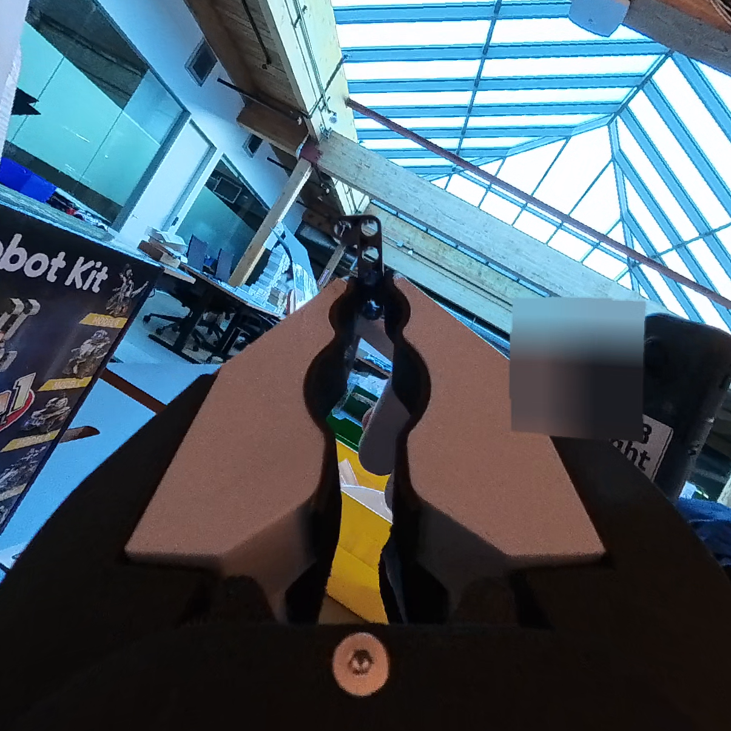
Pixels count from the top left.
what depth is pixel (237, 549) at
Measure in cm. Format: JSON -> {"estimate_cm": 6.8}
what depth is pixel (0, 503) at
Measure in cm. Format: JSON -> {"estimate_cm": 33.5}
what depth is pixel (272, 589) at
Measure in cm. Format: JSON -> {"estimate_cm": 7.5}
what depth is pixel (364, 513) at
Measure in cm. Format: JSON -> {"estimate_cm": 52.2}
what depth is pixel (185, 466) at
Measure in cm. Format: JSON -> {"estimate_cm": 7.9}
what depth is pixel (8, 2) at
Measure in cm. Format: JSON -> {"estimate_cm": 31.6}
